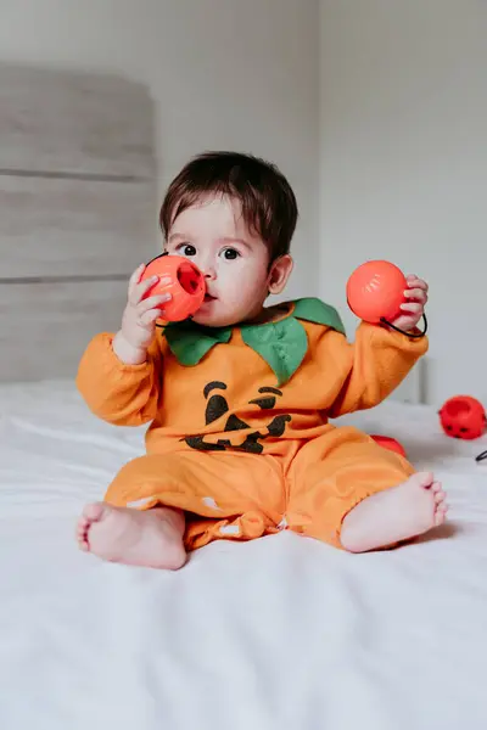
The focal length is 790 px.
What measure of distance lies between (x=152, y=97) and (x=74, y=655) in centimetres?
207

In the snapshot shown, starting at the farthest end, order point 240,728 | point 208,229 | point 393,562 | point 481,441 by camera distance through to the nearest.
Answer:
point 481,441 > point 208,229 > point 393,562 > point 240,728

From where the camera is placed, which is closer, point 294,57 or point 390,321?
point 390,321

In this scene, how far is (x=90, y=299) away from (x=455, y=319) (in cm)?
106

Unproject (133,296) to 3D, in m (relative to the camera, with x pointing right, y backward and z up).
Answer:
(-0.14, -0.98, 0.09)

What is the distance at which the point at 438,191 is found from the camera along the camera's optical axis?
7.42ft

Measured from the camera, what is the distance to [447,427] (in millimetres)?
1525

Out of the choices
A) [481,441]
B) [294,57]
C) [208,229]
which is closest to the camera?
[208,229]

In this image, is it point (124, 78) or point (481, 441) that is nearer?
point (481, 441)

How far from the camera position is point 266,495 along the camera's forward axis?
1.02 metres

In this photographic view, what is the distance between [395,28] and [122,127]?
2.87 feet

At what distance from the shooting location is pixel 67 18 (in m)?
2.29

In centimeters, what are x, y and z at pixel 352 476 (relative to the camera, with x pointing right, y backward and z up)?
(13, -97, -14)

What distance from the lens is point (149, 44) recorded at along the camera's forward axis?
7.99 ft

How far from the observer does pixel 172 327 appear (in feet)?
3.64

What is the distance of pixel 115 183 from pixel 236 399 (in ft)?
4.79

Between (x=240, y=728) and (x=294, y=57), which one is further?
(x=294, y=57)

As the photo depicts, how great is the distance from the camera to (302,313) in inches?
45.1

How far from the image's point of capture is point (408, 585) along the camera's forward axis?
82cm

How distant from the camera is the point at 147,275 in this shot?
99cm

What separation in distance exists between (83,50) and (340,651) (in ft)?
6.82

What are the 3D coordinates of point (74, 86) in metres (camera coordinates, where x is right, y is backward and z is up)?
(-0.48, -2.27, 0.80)

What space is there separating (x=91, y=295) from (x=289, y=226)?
4.29 feet
